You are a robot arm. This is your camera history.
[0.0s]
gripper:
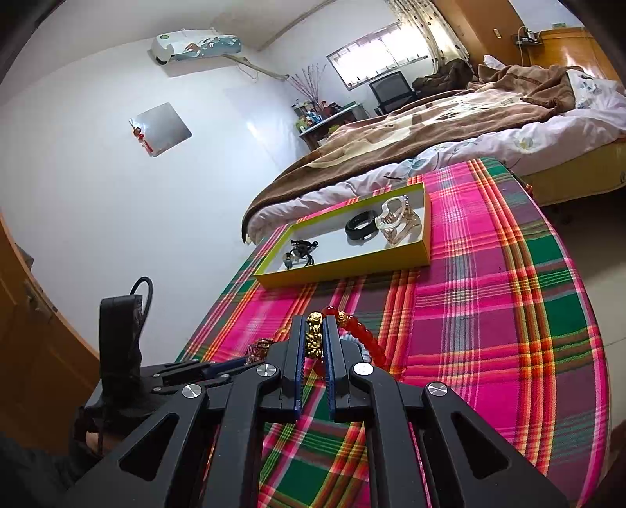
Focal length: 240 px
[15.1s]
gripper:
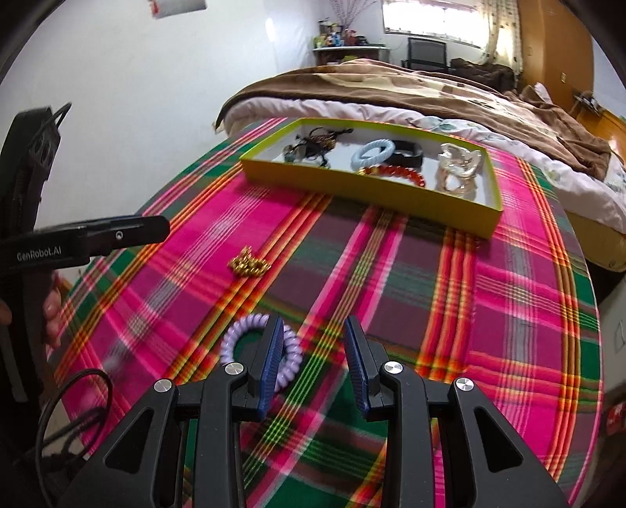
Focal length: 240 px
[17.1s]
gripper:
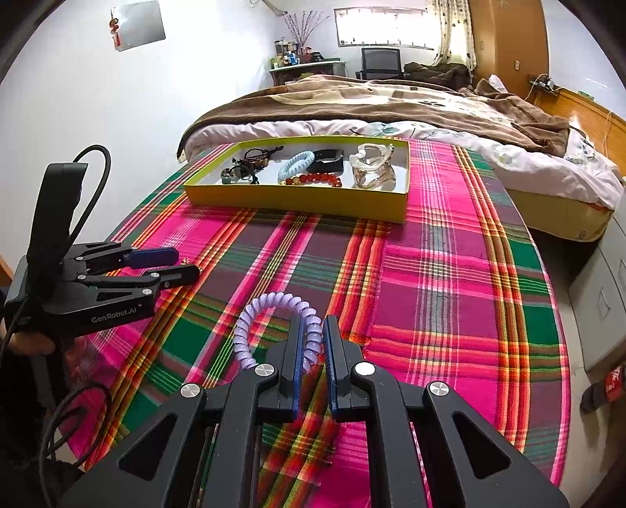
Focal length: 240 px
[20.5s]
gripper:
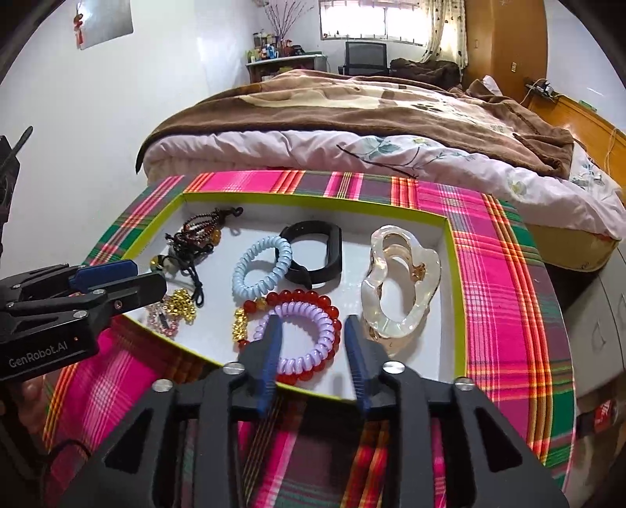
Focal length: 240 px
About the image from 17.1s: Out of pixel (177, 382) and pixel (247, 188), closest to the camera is pixel (177, 382).
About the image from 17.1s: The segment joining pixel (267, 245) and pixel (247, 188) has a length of 7.3 centimetres.
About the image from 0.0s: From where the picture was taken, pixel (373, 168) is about 76.5 centimetres away.
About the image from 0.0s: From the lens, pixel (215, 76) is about 170.3 centimetres away.
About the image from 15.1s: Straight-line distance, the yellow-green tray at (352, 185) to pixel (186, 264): 17.0 centimetres.
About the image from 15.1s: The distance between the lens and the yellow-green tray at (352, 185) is 21.0 centimetres.
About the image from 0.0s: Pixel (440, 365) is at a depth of 15.5 centimetres.
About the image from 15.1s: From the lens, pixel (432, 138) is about 25.9 centimetres away.
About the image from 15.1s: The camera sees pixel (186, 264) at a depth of 20.2 centimetres.
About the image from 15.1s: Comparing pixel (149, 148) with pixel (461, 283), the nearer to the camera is pixel (461, 283).
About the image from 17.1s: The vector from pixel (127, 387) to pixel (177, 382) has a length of 5.5 centimetres.
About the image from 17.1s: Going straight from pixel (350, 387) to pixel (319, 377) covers 6.8 centimetres.
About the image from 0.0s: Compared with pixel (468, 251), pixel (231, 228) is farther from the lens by 149.9 centimetres.
